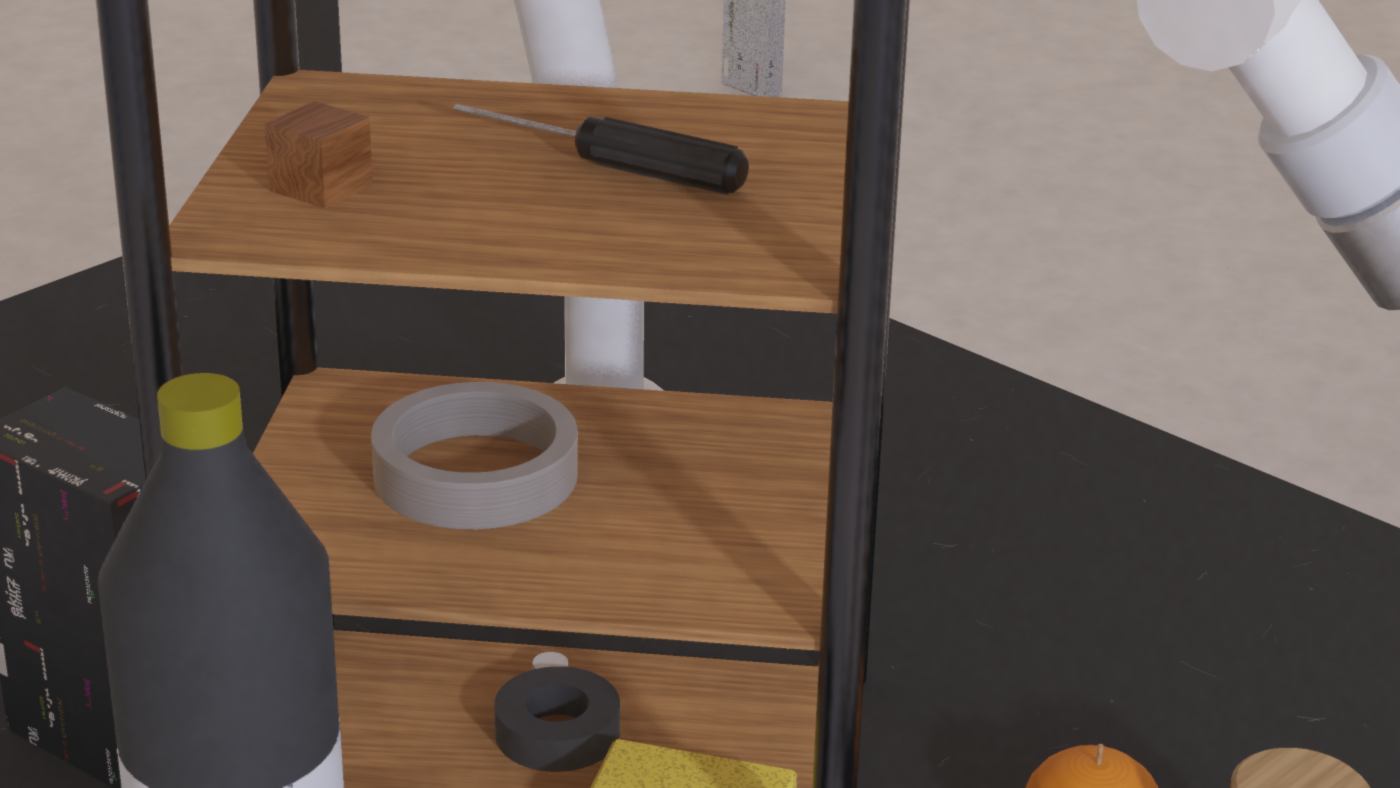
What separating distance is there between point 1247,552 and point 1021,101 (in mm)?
3197

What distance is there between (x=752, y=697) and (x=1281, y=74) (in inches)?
16.94

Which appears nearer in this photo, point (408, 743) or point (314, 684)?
point (314, 684)

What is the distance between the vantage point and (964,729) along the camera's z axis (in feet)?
4.115

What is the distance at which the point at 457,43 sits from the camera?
473.5 cm

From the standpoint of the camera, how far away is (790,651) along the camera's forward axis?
1.312 meters

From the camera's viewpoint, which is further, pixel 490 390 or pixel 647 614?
pixel 490 390

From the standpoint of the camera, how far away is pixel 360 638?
1305mm

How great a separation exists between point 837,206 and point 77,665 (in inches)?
17.24

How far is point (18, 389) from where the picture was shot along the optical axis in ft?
5.084

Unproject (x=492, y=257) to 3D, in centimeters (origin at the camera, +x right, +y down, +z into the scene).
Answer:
(-8.3, -5.5, 98.2)

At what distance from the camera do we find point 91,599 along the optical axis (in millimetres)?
1143

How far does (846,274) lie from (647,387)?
56.3cm

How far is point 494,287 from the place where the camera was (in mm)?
967

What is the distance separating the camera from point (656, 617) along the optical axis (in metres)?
1.043

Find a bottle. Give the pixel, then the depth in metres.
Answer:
[218,615], 0.905 metres

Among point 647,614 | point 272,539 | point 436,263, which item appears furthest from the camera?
point 647,614

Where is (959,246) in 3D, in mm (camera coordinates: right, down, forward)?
(422, -240, 3971)
